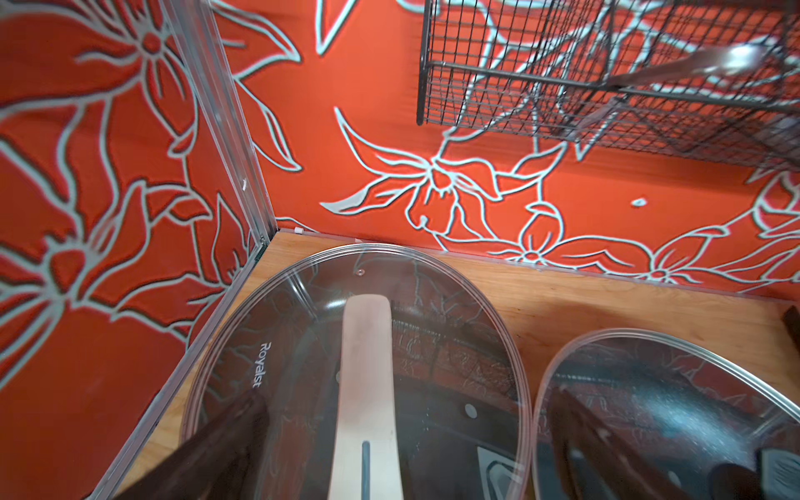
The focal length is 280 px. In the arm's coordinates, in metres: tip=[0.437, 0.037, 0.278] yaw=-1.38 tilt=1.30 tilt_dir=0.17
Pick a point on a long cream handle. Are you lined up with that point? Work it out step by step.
Long cream handle: at (365, 476)
Spot straight below the gripper: (392, 476)
Gap right in the picture ≈ -0.017 m
Gap up in the picture ≈ 0.000 m
Picture right, in the arm's axes = (cos(yaw), sin(yaw)) = (cos(-1.38), sin(-1.38)) = (0.190, -0.982)
Picture up, in the arm's axes = (-sin(yaw), cos(yaw)) = (0.982, 0.190)
Move = gap right × picture right + gap up × picture up = -0.017 × (0.190, -0.982) + 0.000 × (0.982, 0.190) = (-0.003, 0.017) m
Goal = tip + move = (0.437, 0.037) + (-0.003, 0.017) = (0.434, 0.054) m
Length of the move = √((-0.003)² + 0.017²) = 0.017 m
Lined up (within 0.02 m)? 0.017 < 0.02, so yes
